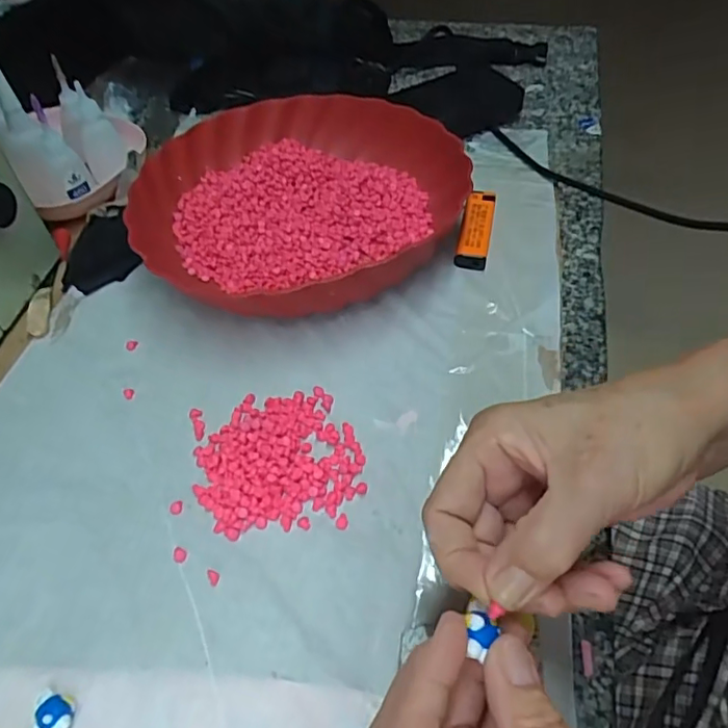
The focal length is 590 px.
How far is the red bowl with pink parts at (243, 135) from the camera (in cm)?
44.5
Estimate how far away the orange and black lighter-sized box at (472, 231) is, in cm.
43.8
